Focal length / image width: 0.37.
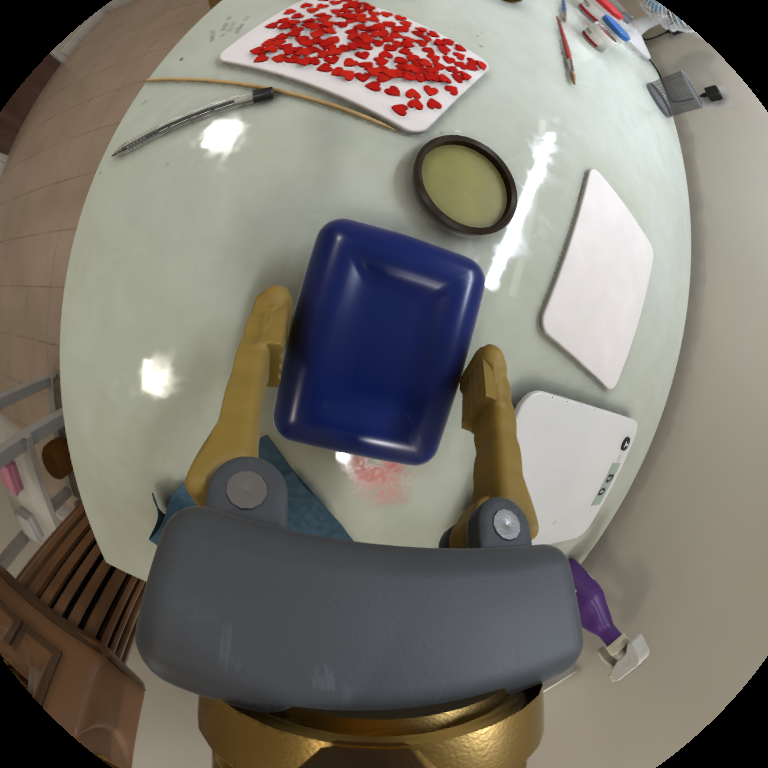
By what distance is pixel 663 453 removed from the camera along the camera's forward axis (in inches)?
11.43

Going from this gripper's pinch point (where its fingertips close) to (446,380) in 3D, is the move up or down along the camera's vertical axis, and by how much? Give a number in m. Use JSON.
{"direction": "down", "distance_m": 0.020}

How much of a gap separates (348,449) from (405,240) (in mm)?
104

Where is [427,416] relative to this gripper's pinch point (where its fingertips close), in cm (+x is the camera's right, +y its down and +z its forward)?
(2.1, 3.7, 0.1)

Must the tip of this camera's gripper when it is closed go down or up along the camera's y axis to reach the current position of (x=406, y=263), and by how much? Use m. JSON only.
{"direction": "up", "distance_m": 0.033}

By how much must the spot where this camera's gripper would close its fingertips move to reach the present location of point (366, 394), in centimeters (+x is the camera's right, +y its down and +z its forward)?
(-0.8, 2.6, -0.3)

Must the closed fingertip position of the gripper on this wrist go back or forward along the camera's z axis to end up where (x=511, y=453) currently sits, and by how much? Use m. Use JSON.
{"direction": "back", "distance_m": 0.046}

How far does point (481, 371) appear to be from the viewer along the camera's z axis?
0.12 m

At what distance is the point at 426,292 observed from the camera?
0.413 feet

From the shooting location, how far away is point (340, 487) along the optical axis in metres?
0.20

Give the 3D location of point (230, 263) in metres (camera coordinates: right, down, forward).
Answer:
(-0.095, -0.075, 0.147)

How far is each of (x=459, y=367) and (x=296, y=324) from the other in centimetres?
8.0

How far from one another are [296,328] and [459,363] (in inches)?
3.10

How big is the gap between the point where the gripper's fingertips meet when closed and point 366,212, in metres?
0.09

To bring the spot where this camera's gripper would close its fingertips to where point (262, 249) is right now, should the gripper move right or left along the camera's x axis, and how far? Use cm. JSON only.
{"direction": "left", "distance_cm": 7.4}

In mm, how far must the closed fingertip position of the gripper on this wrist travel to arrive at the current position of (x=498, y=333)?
103

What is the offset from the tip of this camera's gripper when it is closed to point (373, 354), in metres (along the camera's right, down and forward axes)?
(-0.005, 0.008, -0.006)

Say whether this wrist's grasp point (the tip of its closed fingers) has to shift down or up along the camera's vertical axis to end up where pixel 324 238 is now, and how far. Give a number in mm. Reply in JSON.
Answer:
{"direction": "up", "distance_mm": 45}

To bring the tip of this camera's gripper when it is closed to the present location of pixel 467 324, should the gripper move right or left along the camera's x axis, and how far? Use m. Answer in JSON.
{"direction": "right", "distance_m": 0.040}

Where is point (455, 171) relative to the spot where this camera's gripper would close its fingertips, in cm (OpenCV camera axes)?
(4.9, -12.2, 1.6)
